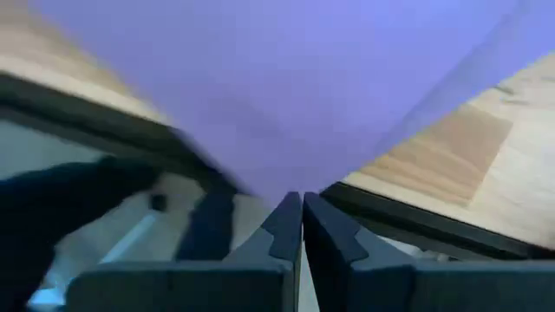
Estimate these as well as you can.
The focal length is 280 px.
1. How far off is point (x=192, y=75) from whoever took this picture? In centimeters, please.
around 12.0 cm
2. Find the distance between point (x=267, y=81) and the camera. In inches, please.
around 4.8 in
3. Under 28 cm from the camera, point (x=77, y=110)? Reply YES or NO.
YES
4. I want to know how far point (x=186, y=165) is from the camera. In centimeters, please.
around 13.2 cm
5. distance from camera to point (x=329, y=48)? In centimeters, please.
around 12.1 cm
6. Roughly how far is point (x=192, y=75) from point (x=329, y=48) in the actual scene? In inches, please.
around 2.4 in
